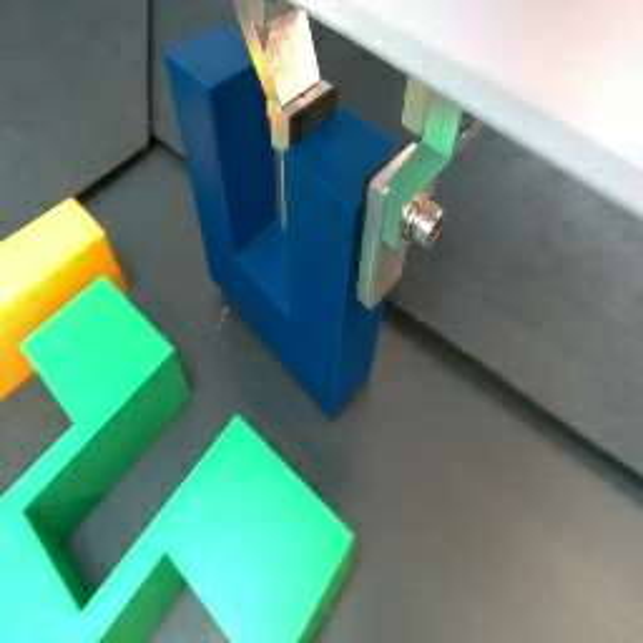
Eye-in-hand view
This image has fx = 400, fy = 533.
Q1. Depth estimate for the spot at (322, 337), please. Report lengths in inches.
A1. Maybe 6.8 inches.

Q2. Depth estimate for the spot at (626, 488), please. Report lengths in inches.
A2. Maybe 7.0 inches.

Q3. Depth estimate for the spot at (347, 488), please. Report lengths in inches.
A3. Maybe 7.0 inches.

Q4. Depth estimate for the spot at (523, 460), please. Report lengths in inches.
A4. Maybe 7.2 inches.

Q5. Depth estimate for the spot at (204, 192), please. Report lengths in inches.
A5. Maybe 7.8 inches.

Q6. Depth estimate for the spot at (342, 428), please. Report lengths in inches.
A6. Maybe 7.6 inches.

